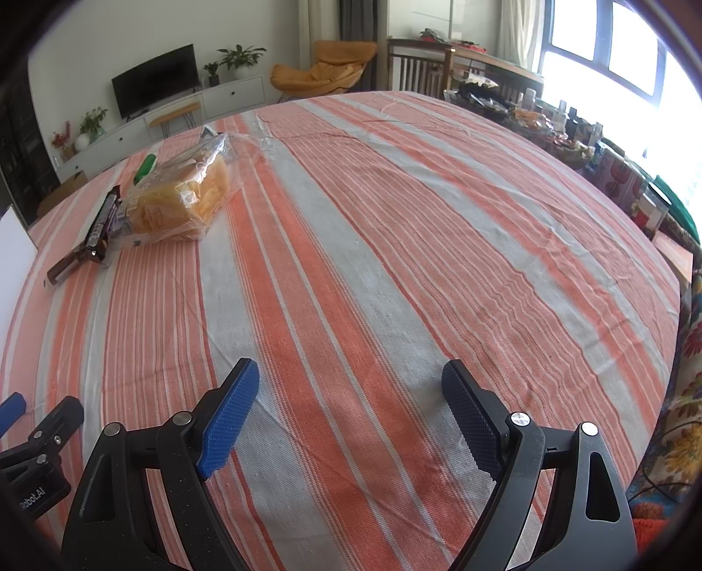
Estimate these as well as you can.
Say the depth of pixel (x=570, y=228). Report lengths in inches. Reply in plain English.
The z-distance from the camera to pixel (x=570, y=228) is 7.4 inches.
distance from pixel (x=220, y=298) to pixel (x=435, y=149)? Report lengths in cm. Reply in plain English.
Pixel (x=435, y=149) lies at a distance from pixel (x=220, y=298) of about 27.7 centimeters.
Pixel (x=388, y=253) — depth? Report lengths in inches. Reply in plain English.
Pixel (x=388, y=253) is at a depth of 6.5 inches.
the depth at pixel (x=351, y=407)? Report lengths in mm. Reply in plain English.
Pixel (x=351, y=407) appears at a camera distance of 108 millimeters.
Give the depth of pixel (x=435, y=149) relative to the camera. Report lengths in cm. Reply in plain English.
The camera is separated from pixel (x=435, y=149) by 27.4 centimeters.
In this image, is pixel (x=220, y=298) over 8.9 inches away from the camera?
nope
